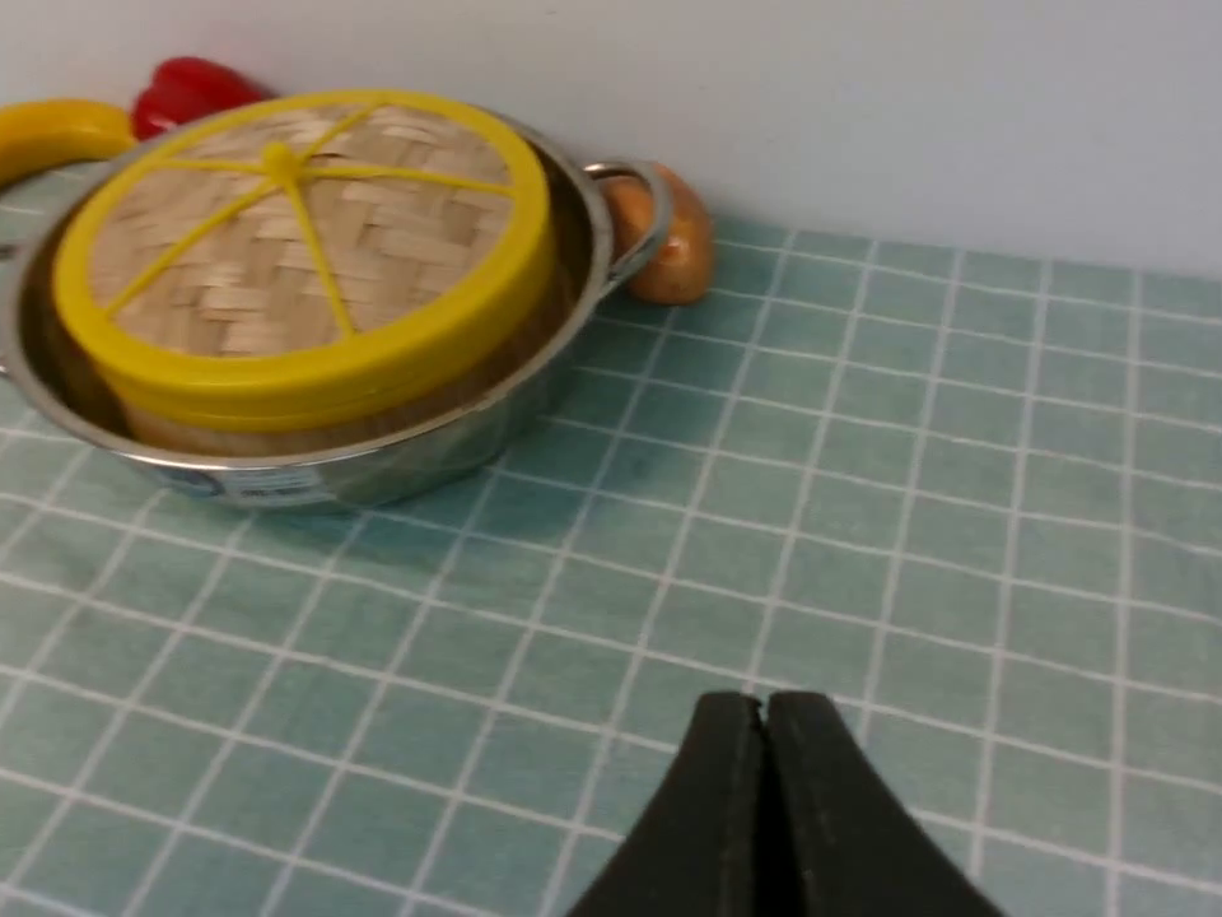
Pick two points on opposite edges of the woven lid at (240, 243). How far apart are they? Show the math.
Physical span ≈ 22.6 cm
Opposite edges: (60, 249), (549, 235)
Span in pixels = √((549 - 60)² + (249 - 235)²) = 489 px
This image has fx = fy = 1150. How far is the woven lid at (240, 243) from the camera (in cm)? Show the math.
Distance from the camera = focal length × physical span / span in pixels = 1150 × 22.6 / 489 = 53.1 cm
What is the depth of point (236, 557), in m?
0.532
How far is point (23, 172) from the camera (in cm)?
70.0
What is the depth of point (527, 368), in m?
0.500
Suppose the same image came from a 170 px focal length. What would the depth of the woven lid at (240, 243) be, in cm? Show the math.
Distance from the camera = focal length × physical span / span in pixels = 170 × 22.6 / 489 = 7.9 cm
